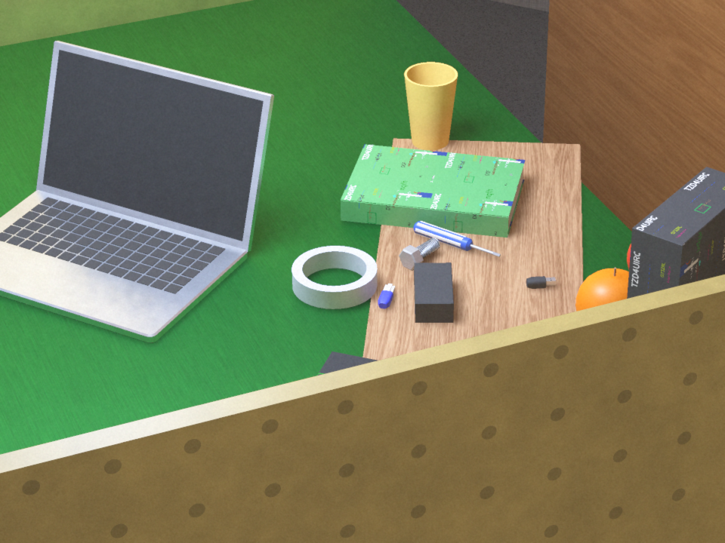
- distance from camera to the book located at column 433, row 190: 2.5 metres
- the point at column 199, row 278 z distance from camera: 2.4 metres
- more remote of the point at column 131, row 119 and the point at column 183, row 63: The point at column 183, row 63
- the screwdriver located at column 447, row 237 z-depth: 2.4 metres
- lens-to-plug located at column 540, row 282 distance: 2.3 metres
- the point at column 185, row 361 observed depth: 2.2 metres
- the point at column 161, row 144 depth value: 2.4 metres
